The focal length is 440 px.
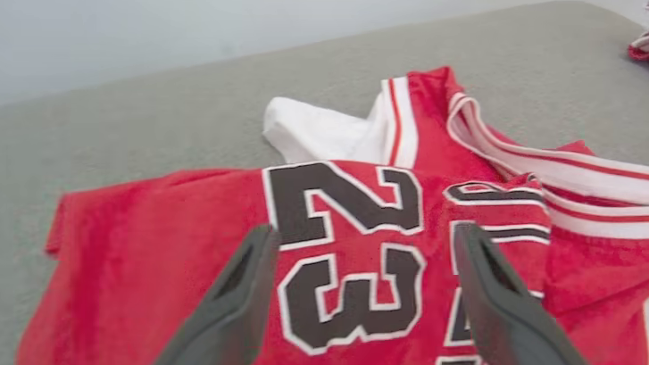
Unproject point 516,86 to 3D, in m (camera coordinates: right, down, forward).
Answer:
(0.168, -0.085, 0.377)

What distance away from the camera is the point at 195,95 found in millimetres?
352

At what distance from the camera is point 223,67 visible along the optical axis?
1.279ft

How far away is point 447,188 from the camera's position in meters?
0.219

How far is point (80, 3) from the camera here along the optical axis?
0.488 m

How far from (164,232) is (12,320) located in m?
0.079

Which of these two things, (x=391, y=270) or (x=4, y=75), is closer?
(x=391, y=270)

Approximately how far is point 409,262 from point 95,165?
0.207m

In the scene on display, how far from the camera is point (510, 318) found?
7.7cm

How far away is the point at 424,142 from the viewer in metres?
0.253

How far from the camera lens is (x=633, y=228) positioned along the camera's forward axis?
213 millimetres

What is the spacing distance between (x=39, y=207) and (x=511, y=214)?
0.840 ft

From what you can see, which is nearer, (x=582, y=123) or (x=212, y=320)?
(x=212, y=320)

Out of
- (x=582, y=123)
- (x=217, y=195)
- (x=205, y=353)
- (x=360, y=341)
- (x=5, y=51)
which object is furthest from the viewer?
(x=5, y=51)

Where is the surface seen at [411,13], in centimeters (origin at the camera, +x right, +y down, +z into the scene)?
(13.8, -27.5, 70.3)

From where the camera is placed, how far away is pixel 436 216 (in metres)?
0.207

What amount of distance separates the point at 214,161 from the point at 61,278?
0.111 metres

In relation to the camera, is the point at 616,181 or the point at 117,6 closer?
the point at 616,181

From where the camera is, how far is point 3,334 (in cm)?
20.3

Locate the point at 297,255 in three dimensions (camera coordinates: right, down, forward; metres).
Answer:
(-0.013, 0.033, 0.201)

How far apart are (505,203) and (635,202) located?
82 millimetres

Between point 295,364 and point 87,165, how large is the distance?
7.51 inches

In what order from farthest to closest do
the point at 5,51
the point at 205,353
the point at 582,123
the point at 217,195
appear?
the point at 5,51 > the point at 582,123 > the point at 217,195 > the point at 205,353
